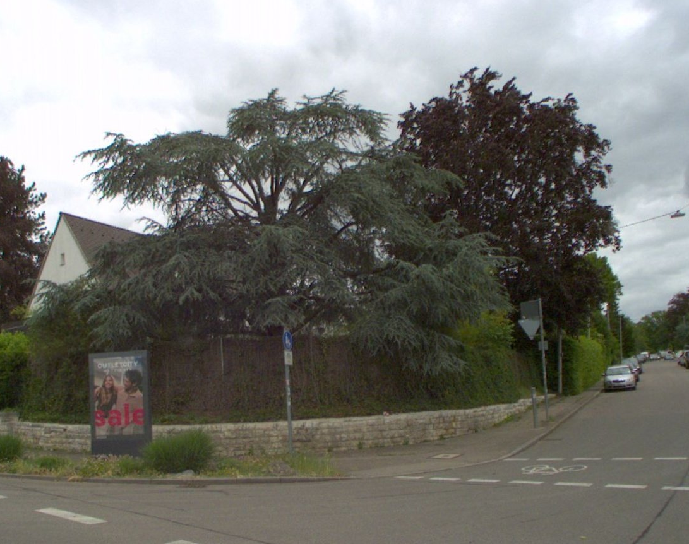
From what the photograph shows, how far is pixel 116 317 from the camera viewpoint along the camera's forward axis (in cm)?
1514

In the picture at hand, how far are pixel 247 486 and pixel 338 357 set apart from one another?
313 inches

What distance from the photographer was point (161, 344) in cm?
1699

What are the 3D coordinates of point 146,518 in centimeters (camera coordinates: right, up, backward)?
(-243, -296, -690)

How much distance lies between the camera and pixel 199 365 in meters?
16.8

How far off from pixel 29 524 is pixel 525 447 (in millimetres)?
11571

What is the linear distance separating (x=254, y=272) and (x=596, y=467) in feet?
28.4

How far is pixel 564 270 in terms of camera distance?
110 feet

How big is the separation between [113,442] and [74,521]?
632 centimetres

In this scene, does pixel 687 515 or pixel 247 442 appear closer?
pixel 687 515

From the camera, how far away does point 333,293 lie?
52.3 feet

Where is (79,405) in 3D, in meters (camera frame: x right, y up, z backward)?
(-7.93, -3.83, -16.96)

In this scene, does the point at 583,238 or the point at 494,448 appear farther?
the point at 583,238

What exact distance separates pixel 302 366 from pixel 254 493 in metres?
8.09

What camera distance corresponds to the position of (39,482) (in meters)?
10.2

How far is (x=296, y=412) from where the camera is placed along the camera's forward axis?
1611cm

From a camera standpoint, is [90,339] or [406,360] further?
[406,360]

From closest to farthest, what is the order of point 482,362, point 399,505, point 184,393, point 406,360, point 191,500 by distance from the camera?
point 399,505, point 191,500, point 184,393, point 406,360, point 482,362

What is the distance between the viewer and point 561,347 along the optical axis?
36.4 metres

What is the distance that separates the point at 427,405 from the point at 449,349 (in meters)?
3.47

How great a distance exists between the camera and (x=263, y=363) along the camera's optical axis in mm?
16964

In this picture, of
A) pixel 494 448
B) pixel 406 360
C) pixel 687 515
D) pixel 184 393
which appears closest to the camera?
pixel 687 515

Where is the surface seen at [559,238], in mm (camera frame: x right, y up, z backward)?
(10762, 1471, -34538)
